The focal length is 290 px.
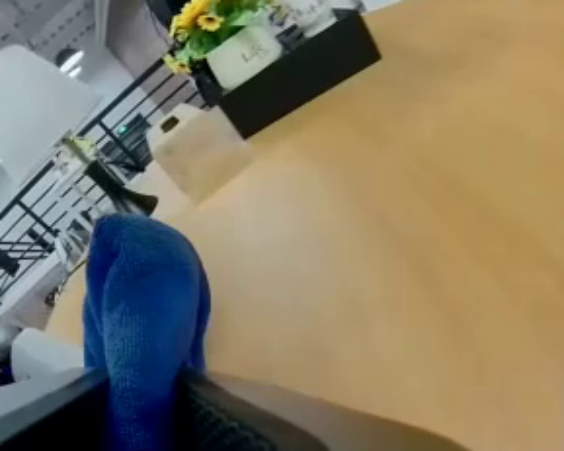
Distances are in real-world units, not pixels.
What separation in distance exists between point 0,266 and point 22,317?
804mm

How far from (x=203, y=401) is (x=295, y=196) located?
0.844 ft

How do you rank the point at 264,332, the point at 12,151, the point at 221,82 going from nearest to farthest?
the point at 264,332, the point at 12,151, the point at 221,82

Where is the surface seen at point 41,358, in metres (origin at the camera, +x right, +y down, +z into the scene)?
(-0.142, 0.089, 0.134)

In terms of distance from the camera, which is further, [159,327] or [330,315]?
[330,315]

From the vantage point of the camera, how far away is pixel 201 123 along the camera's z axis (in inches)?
17.29

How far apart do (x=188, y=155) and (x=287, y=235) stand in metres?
0.251

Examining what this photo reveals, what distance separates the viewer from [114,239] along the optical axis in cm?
9.3

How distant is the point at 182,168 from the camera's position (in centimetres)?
45.0

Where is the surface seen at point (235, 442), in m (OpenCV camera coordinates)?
(-0.007, 0.056, 0.068)

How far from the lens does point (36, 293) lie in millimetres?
2386

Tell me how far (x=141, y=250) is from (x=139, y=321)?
25 mm

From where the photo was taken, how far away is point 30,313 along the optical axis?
2245 millimetres

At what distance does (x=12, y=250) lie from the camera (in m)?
2.543

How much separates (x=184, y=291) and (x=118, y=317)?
26 millimetres

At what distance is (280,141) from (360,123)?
11.5 centimetres

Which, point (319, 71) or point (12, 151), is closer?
point (12, 151)

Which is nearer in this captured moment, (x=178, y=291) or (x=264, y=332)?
(x=178, y=291)

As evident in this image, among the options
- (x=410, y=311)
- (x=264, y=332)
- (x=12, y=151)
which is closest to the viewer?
(x=410, y=311)

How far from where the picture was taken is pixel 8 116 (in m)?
0.269

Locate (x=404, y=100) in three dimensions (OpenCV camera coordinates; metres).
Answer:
(0.143, -0.133, 0.337)

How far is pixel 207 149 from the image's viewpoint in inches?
18.00

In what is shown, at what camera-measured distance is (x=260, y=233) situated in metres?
0.302
